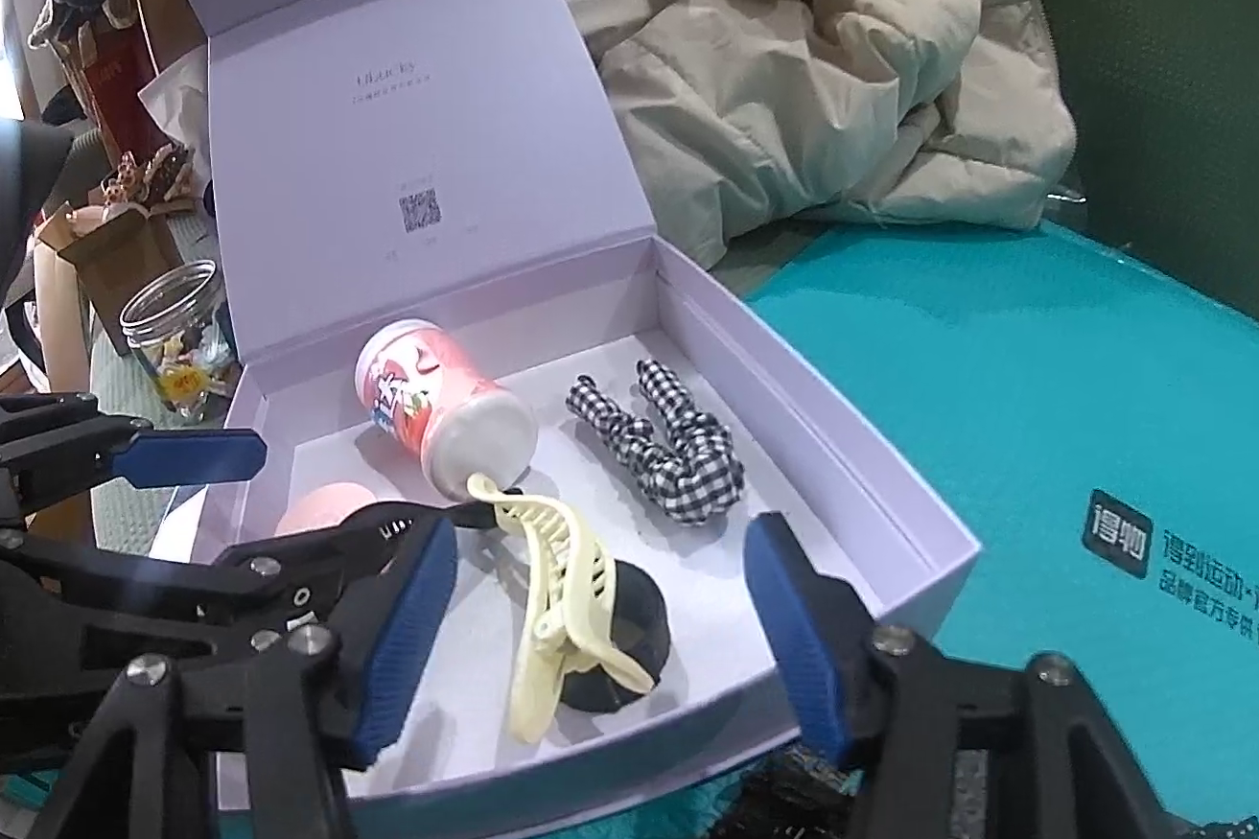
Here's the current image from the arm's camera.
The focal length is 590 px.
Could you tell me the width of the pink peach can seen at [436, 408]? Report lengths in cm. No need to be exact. Around 4 centimeters
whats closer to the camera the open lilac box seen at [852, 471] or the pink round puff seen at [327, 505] The open lilac box
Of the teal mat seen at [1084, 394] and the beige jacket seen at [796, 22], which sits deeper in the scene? The beige jacket
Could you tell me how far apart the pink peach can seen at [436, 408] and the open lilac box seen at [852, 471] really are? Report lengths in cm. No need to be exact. Around 15 centimeters
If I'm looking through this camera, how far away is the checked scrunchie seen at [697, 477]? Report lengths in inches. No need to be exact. Around 8 inches
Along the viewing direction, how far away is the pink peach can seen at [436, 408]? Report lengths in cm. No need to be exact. Around 22 centimeters
